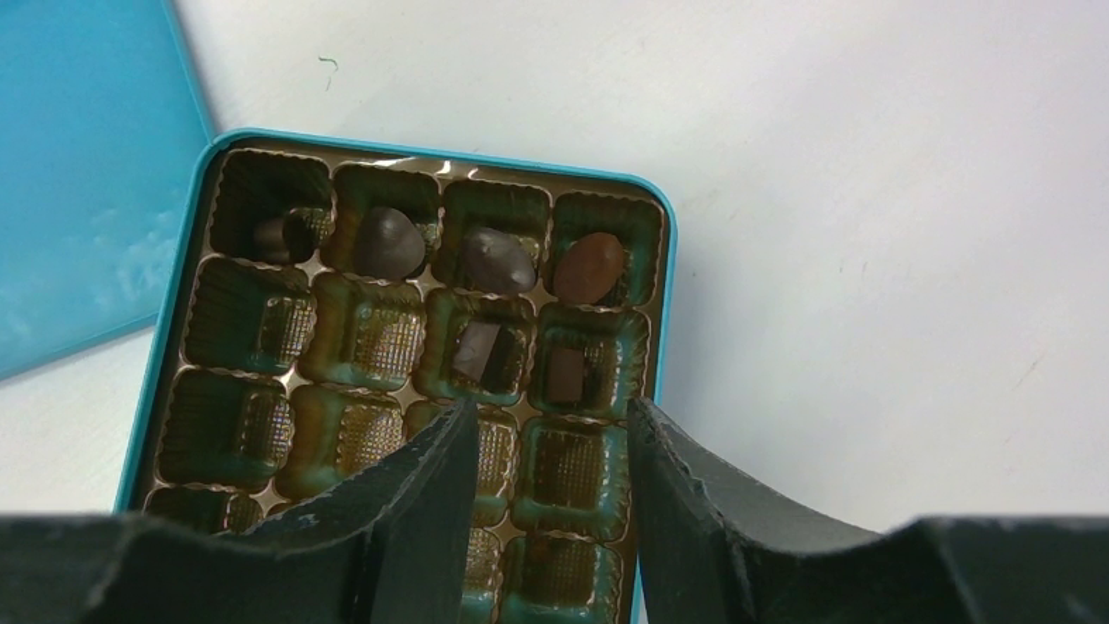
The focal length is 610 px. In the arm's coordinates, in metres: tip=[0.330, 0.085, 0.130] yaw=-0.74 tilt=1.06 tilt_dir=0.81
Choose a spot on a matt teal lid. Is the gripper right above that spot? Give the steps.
Matt teal lid: pixel (85, 119)
Going straight down, the gripper lands at: (546, 421)
Gap right in the image ≈ -0.216 m
Gap up in the image ≈ 0.141 m
Image right, in the arm's axes = (cos(yaw), sin(yaw)) = (cos(-0.74), sin(-0.74)) = (0.738, -0.674)
Image up, in the arm's axes = (-sin(yaw), cos(yaw)) = (0.674, 0.738)
Move = gap right · image right + gap up · image up = -0.216 · (0.738, -0.674) + 0.141 · (0.674, 0.738) = (-0.064, 0.250) m
New position = tip + move = (0.330, 0.085) + (-0.064, 0.250) = (0.266, 0.335) m
Distance to move = √((-0.064)² + 0.250²) = 0.258 m
Lined up (within 0.02 m)? 0.258 ≥ 0.02, so no
